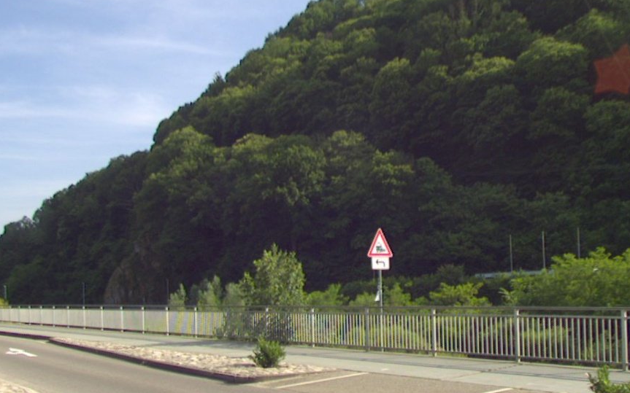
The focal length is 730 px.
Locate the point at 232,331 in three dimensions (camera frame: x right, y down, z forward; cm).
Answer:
(-289, 457, 2495)

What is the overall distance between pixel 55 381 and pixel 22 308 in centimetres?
3297

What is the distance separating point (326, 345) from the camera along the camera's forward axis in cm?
2255

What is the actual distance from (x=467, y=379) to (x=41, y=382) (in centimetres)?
864

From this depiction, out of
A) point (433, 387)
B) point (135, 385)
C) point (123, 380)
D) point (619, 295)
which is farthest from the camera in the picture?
point (619, 295)

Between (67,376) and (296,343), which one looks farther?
(296,343)

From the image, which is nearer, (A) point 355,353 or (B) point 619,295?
(A) point 355,353

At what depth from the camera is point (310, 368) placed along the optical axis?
656 inches

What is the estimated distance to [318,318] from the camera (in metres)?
21.1

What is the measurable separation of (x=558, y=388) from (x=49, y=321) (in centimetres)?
3408

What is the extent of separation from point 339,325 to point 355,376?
17.8 feet

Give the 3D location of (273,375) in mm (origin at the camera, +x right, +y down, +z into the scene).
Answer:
(-873, 3656, 15066)

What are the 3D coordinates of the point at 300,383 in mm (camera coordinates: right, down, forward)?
(-297, 3635, 14333)

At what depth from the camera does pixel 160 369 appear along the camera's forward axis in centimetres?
1750

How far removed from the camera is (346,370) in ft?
52.4

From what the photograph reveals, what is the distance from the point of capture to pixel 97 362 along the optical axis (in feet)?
67.6

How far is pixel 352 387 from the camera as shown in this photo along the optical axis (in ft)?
44.5

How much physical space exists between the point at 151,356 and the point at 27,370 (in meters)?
4.04

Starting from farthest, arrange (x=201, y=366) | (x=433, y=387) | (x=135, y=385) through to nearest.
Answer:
(x=201, y=366) > (x=135, y=385) > (x=433, y=387)

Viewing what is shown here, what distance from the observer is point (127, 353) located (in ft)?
72.2

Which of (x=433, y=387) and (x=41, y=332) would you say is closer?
(x=433, y=387)

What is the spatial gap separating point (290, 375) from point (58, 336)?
21.5 metres

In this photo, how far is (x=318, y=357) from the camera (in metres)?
19.1
